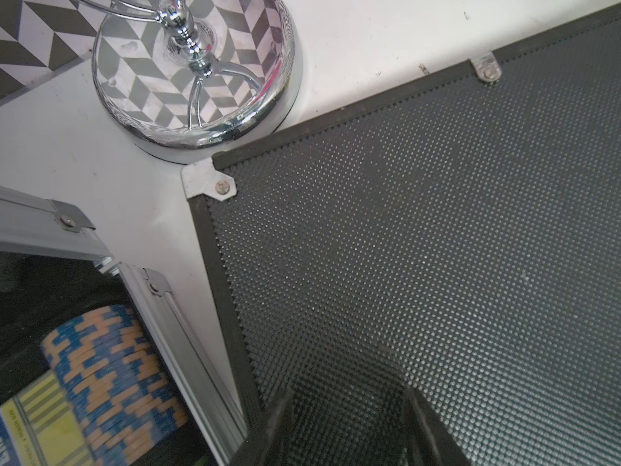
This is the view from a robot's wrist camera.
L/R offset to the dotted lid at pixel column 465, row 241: right: 0.059 m
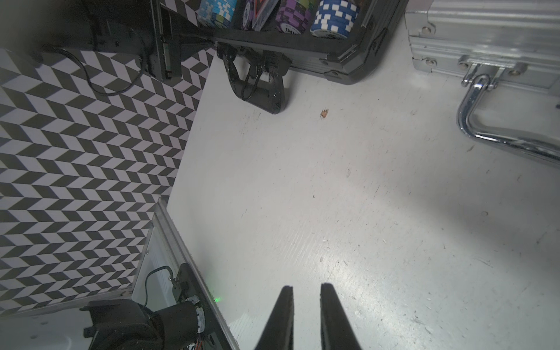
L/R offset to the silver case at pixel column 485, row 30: right: 0.107 m
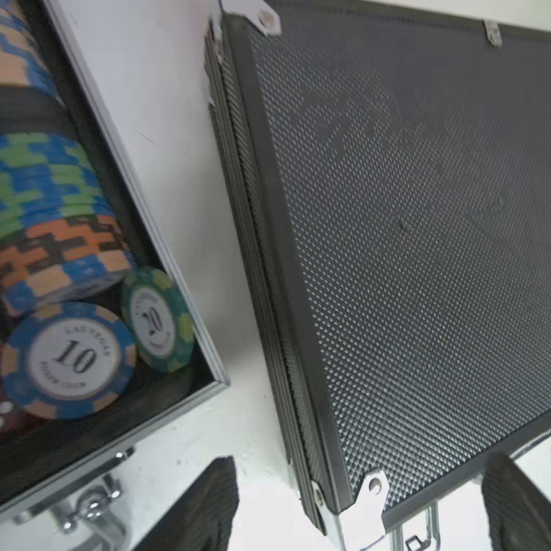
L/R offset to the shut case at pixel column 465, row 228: right: 0.067 m
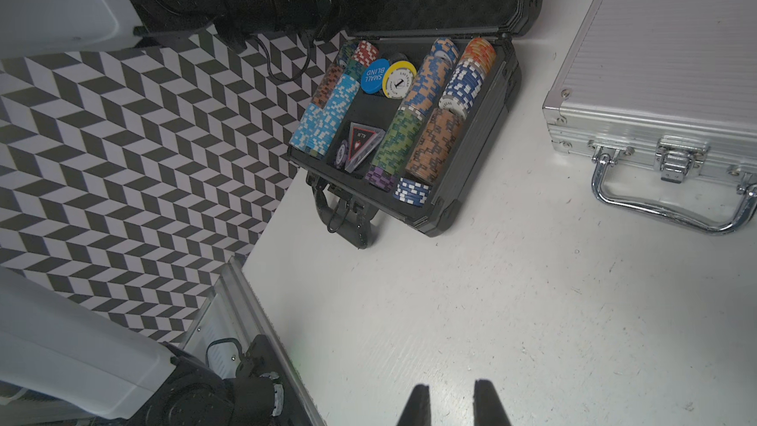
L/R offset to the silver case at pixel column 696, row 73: right: 0.179 m
